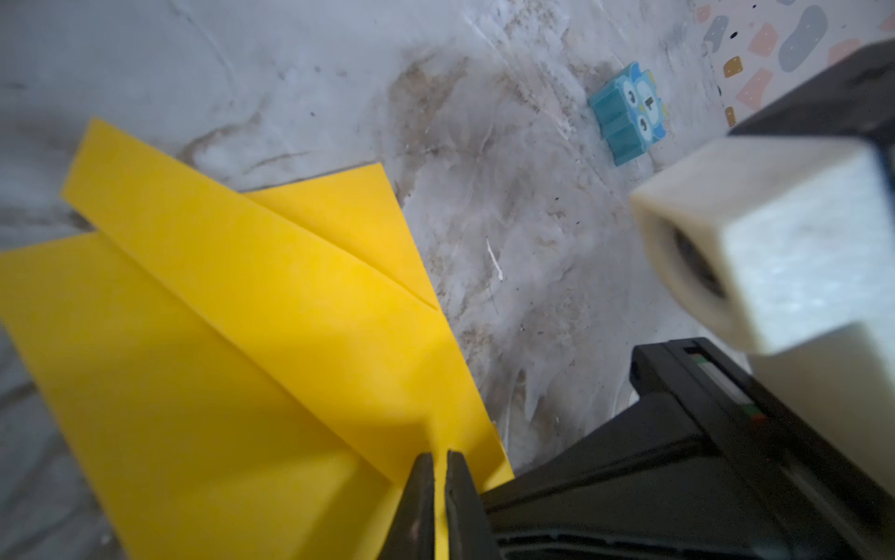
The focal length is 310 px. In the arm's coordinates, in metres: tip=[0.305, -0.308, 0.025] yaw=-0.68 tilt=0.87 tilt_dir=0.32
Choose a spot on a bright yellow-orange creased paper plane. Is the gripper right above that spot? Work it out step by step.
Bright yellow-orange creased paper plane: at (241, 314)
Spot straight below the gripper: (413, 465)
Offset right in the image: about -0.055 m
Offset up in the image: about 0.042 m
Image right, in the arm's axes = (cos(yaw), sin(yaw)) = (cos(-0.68), sin(-0.68)) = (0.778, -0.629)
Image up, in the arm's axes = (-sin(yaw), cos(yaw)) = (0.629, 0.778)
Move = offset right * image right + offset up * image up = -0.055 * (0.778, -0.629) + 0.042 * (0.629, 0.778) = (-0.016, 0.067) m
Target = tip + move = (0.305, -0.308) + (-0.016, 0.067) = (0.289, -0.241) m
Distance to move = sqrt((-0.016)^2 + 0.067^2) = 0.069 m
Lined up (within 0.02 m)? 0.069 >= 0.02, so no
